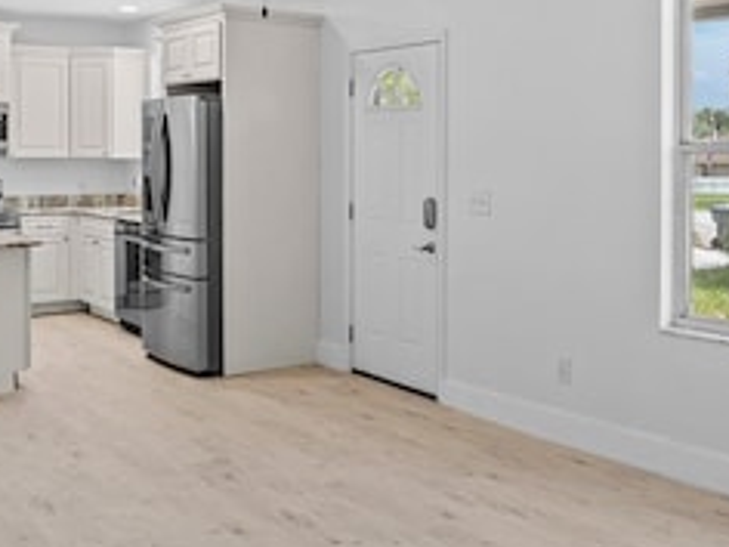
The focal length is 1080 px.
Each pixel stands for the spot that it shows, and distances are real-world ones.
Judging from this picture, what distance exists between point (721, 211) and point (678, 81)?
23.7 inches

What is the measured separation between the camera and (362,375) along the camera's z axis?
6.64 meters

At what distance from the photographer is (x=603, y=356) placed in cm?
493

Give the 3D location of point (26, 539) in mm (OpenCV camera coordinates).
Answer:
(-1181, 917, 4064)

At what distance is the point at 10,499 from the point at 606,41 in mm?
3147

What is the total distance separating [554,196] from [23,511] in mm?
2644

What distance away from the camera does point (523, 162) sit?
528 cm

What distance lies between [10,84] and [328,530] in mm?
6194

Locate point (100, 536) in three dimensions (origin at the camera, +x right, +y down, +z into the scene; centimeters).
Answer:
(-93, 92, 409)

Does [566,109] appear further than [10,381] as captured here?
No

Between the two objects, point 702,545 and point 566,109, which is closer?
point 702,545

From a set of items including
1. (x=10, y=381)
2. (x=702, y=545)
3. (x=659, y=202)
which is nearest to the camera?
(x=702, y=545)

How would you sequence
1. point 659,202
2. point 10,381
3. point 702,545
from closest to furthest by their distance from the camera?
point 702,545 < point 659,202 < point 10,381

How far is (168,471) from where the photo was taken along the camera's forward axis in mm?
4832

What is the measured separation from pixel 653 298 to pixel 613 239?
1.09ft

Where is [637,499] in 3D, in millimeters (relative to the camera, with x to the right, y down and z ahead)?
(1102, 889, 4375)

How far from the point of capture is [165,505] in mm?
4403

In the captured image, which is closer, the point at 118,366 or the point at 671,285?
the point at 671,285

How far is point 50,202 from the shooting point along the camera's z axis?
9574 millimetres

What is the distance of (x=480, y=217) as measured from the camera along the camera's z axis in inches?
220

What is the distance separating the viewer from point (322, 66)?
6.83 metres

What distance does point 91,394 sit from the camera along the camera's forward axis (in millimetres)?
6281

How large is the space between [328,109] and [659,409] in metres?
3.07
